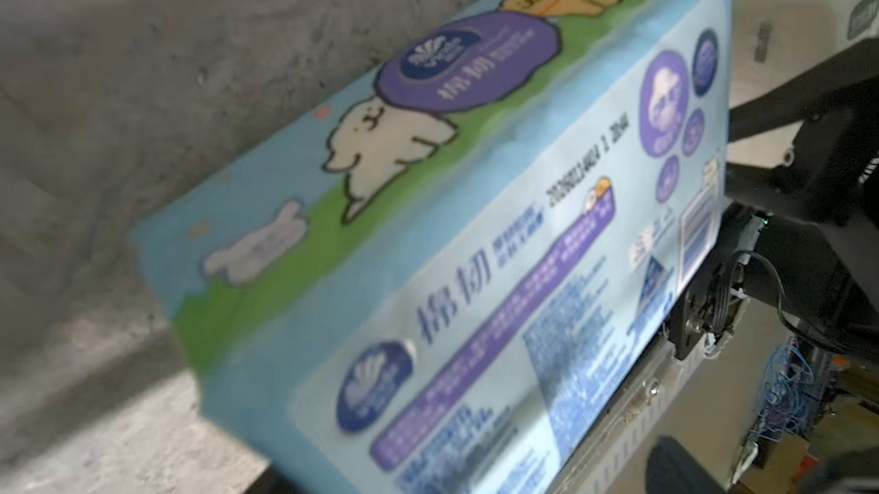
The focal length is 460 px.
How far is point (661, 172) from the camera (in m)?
0.111
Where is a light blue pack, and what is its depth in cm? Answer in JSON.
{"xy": [417, 281], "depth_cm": 7.3}
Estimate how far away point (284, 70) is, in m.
0.104
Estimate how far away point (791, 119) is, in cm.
15.7
